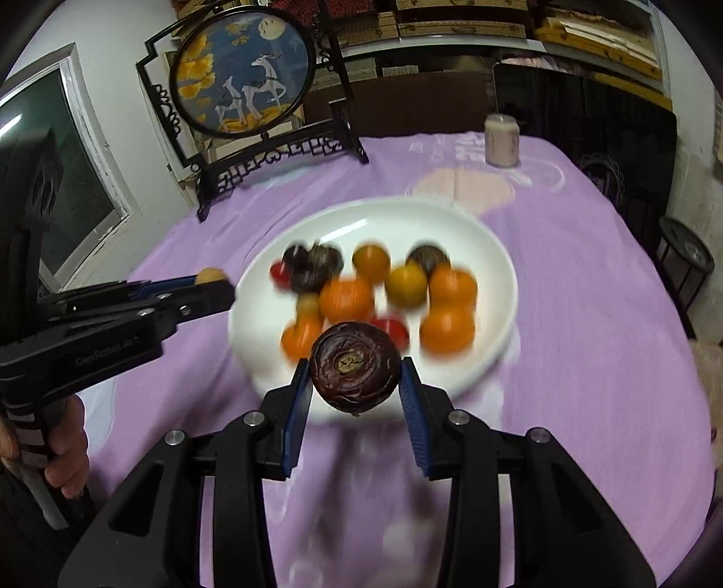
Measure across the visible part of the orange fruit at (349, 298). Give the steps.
Actual size ≈ 4.3 cm
Edge pixels: (319, 302), (374, 296)
Size in the image = √((374 − 319)² + (302 − 296)²) = 55 px
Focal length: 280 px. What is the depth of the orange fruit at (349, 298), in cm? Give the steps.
Depth = focal length × actual size ÷ size in the image = 280 × 4.3 ÷ 55 = 21.9 cm
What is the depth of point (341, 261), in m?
0.280
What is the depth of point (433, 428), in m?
0.073
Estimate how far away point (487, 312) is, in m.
0.201
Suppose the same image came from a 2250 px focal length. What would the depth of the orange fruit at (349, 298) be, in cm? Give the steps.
Depth = focal length × actual size ÷ size in the image = 2250 × 4.3 ÷ 55 = 175.9 cm
